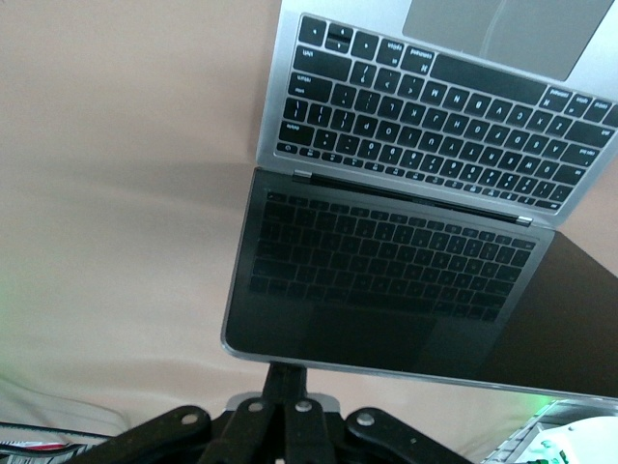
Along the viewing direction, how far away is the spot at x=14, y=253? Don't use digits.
three hundred fifty-nine millimetres
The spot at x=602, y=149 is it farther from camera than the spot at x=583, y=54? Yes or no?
yes
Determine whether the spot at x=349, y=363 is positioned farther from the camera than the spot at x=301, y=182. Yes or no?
no
